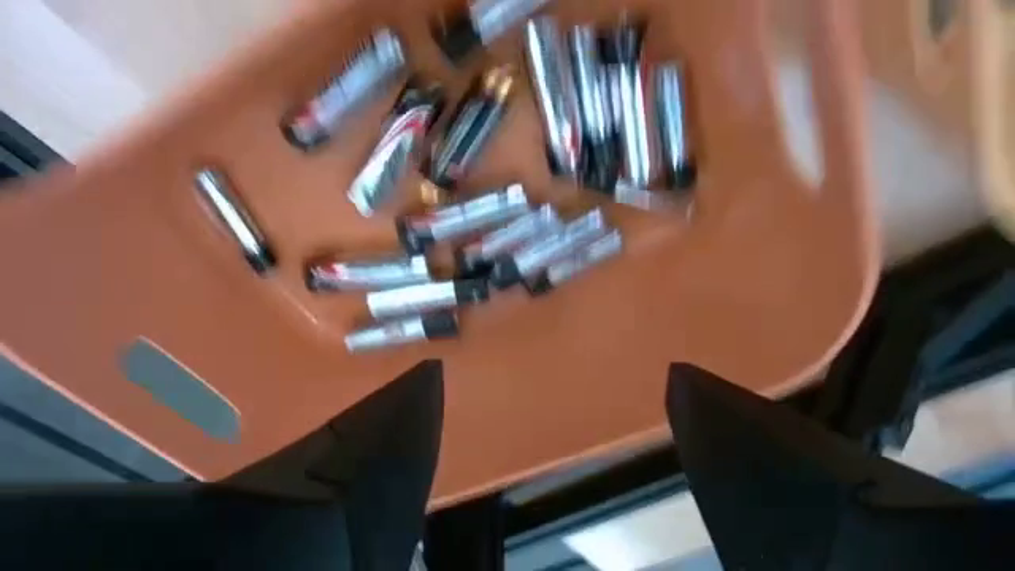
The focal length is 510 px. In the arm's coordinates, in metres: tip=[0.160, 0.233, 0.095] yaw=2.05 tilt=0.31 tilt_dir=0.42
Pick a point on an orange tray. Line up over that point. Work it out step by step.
Orange tray: pixel (731, 294)
Where the gripper would land: (545, 175)
Error right in the picture ≈ 0.058 m
Error up in the picture ≈ -0.019 m
Picture right, in the arm's axes = (cos(yaw), sin(yaw)) = (cos(2.05), sin(2.05)) = (-0.461, 0.887)
Picture up, in the arm's axes = (-sin(yaw), cos(yaw)) = (-0.887, -0.461)
Move = error right * picture right + error up * picture up = 0.058 * (-0.461, 0.887) + (-0.019) * (-0.887, -0.461) = (-0.010, 0.060) m
Target = tip + move = (0.160, 0.233) + (-0.010, 0.060) = (0.150, 0.293) m
Distance to move = sqrt((-0.010)^2 + 0.060^2) = 0.061 m
Already lined up (within 0.02 m)? 0.061 >= 0.02, so no
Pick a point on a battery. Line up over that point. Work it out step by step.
Battery: pixel (421, 327)
Where the gripper would land: (545, 175)
Error right in the picture ≈ -0.050 m
Error up in the picture ≈ -0.061 m
Picture right, in the arm's axes = (cos(yaw), sin(yaw)) = (cos(2.05), sin(2.05)) = (-0.461, 0.887)
Picture up, in the arm's axes = (-sin(yaw), cos(yaw)) = (-0.887, -0.461)
Move = error right * picture right + error up * picture up = -0.050 * (-0.461, 0.887) + (-0.061) * (-0.887, -0.461) = (0.077, -0.016) m
Target = tip + move = (0.160, 0.233) + (0.077, -0.016) = (0.237, 0.217) m
Distance to move = sqrt(0.077^2 + (-0.016)^2) = 0.079 m
Already lined up (within 0.02 m)? 0.079 >= 0.02, so no
